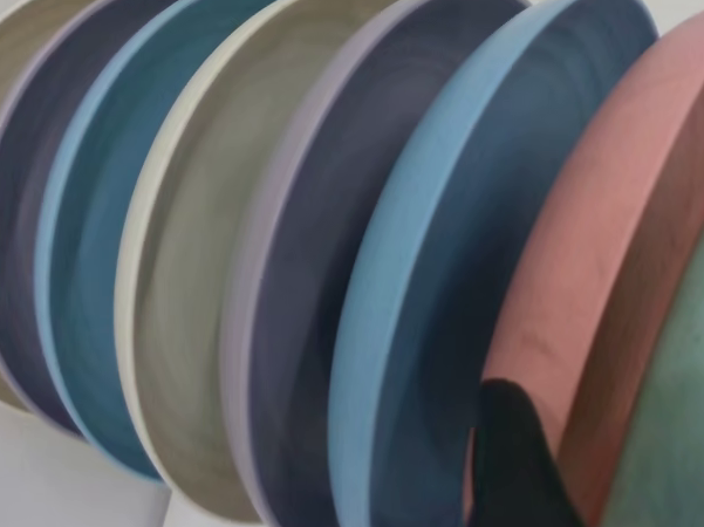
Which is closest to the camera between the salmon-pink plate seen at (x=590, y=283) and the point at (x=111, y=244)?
The salmon-pink plate seen at (x=590, y=283)
